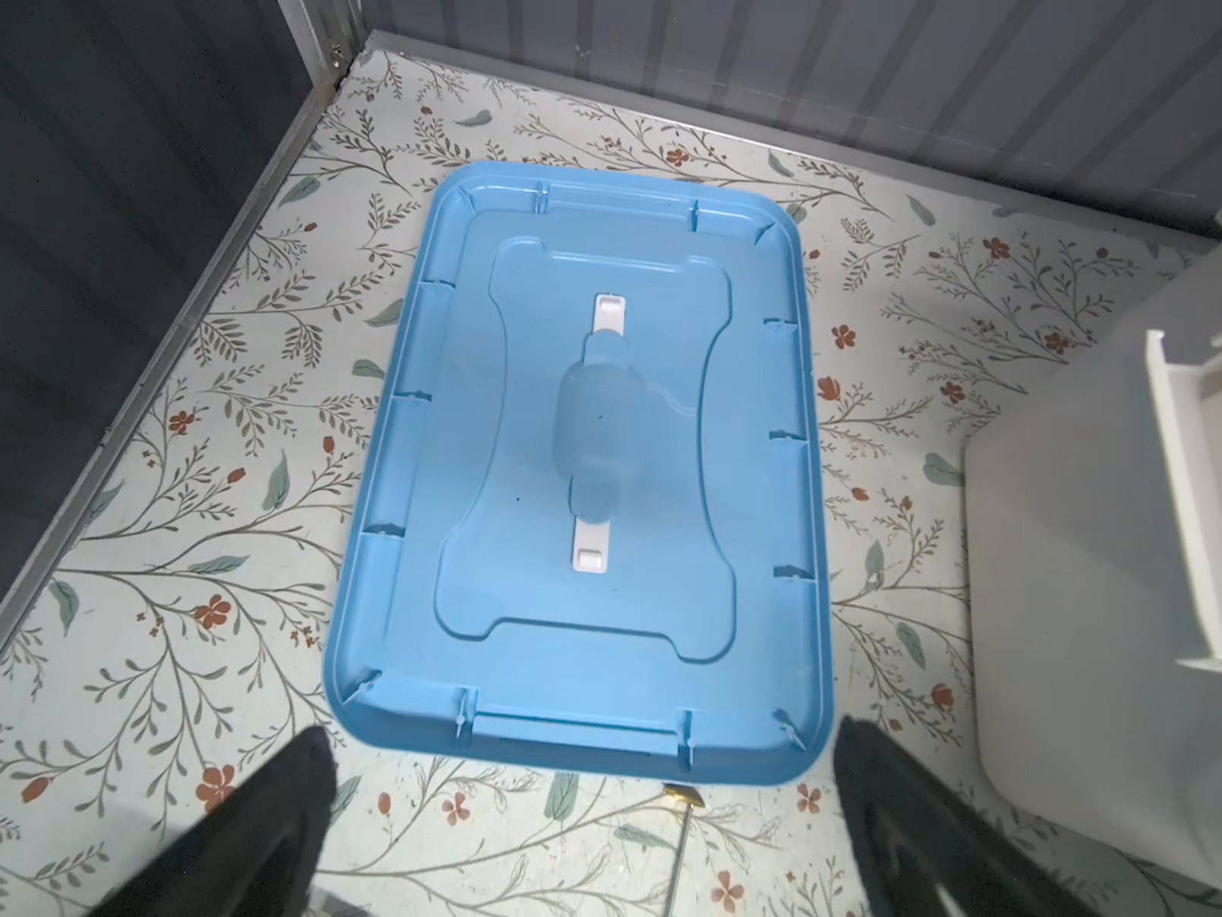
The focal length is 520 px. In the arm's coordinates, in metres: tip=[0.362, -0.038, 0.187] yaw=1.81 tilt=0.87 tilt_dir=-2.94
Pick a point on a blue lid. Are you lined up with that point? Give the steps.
Blue lid: pixel (582, 606)
Spot straight below the gripper: (563, 717)
Error right in the image ≈ 0.010 m
Error up in the image ≈ 0.048 m
Image right, in the arm's axes = (cos(yaw), sin(yaw)) = (cos(1.81), sin(1.81)) = (-0.237, 0.972)
Image up, in the arm's axes = (-sin(yaw), cos(yaw)) = (-0.972, -0.237)
Move = error right * image right + error up * image up = 0.010 * (-0.237, 0.972) + 0.048 * (-0.972, -0.237) = (-0.049, -0.002) m
New position = tip + move = (0.362, -0.038) + (-0.049, -0.002) = (0.313, -0.040) m
Distance to move = sqrt((-0.049)^2 + (-0.002)^2) = 0.049 m
Lined up (within 0.02 m)? 0.049 >= 0.02, so no
